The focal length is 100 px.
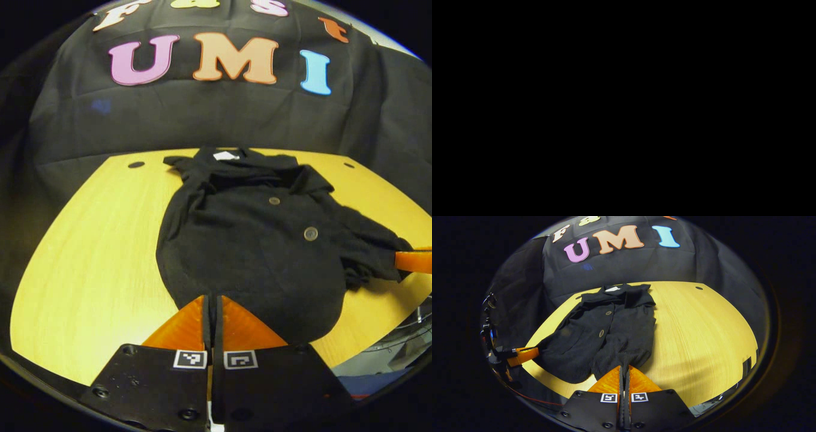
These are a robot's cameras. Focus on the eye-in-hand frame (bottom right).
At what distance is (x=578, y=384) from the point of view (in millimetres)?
167

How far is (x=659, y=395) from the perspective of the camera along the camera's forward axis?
6.5 centimetres

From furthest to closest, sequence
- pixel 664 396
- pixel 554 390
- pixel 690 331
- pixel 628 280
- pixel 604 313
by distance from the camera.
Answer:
pixel 628 280, pixel 604 313, pixel 690 331, pixel 554 390, pixel 664 396

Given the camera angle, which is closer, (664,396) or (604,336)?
(664,396)

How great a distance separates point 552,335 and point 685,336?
0.39 meters

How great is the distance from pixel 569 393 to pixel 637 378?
162mm

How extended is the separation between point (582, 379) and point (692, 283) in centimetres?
85.7

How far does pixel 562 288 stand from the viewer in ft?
2.57

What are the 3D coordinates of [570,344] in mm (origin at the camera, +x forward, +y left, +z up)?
(247, 142, -34)

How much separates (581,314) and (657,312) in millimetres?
281

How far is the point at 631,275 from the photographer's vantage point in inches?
24.38

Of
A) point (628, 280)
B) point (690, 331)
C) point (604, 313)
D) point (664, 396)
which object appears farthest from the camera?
point (628, 280)

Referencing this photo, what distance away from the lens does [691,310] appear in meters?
0.27

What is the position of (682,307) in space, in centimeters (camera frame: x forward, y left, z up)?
(29.4, -21.6, 10.4)

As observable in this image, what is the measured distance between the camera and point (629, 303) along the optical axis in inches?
12.57

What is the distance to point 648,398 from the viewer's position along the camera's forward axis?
6.3 centimetres

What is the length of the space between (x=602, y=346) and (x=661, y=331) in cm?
14.9

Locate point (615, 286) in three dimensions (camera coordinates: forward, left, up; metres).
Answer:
(0.525, 0.041, 0.313)

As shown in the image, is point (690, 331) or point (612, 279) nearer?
point (690, 331)

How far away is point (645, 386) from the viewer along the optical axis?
0.09m

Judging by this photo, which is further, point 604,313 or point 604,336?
point 604,313

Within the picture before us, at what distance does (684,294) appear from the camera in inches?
14.58

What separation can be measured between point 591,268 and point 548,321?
58.3 cm
